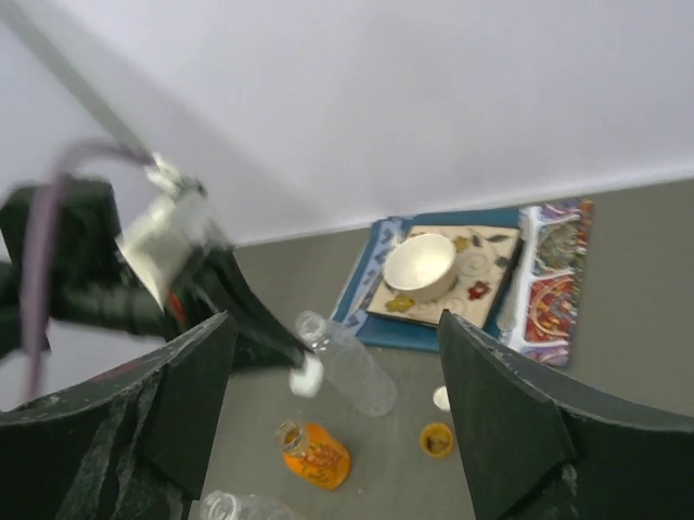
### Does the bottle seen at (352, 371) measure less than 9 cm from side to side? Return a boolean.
True

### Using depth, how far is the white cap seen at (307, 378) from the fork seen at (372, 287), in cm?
44.8 cm.

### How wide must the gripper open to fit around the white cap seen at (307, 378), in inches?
1.0 in.

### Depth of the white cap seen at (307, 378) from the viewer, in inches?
13.3 in.

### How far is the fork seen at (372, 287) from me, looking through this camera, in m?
0.776 m.

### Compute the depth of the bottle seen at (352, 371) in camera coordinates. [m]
0.526 m.

